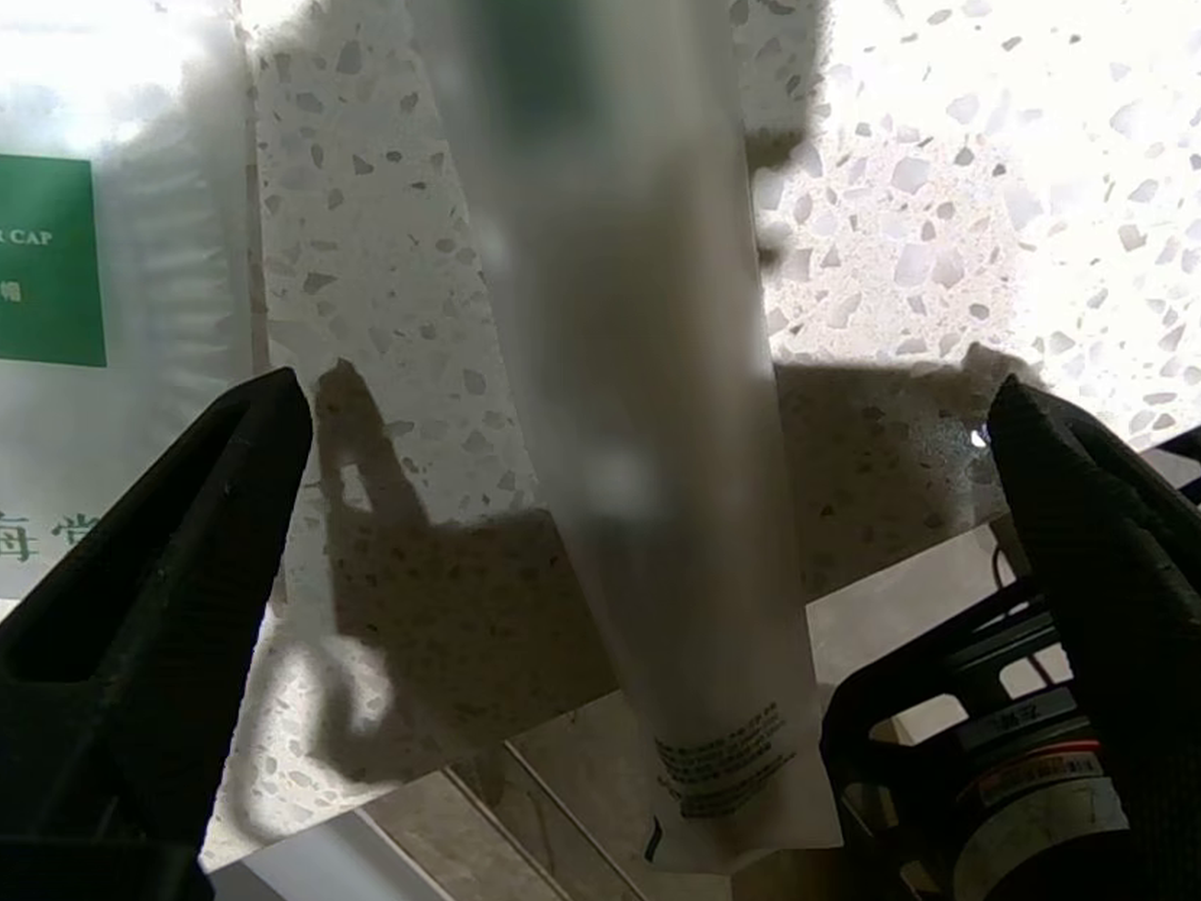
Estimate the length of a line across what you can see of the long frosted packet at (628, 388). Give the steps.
Physical size ≈ 3.8 cm
Endpoints: (515, 404), (773, 370)
Size in pixels = √((773 - 515)² + (404 - 370)²) = 260 px
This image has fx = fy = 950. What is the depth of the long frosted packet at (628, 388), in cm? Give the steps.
Distance from the camera = focal length · physical size / size in pixels = 950 · 3.8 / 260 = 13.9 cm
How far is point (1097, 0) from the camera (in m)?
0.114
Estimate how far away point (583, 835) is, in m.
0.643
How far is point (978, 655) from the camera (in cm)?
32.7
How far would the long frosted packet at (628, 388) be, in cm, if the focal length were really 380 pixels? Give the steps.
Distance from the camera = focal length · physical size / size in pixels = 380 · 3.8 / 260 = 5.6 cm
